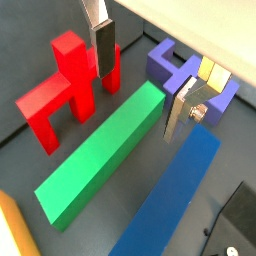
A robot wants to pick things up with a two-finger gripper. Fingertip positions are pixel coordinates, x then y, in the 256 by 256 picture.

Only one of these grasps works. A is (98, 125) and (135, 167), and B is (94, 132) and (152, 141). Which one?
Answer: A

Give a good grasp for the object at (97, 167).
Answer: [[97, 126], [133, 171]]

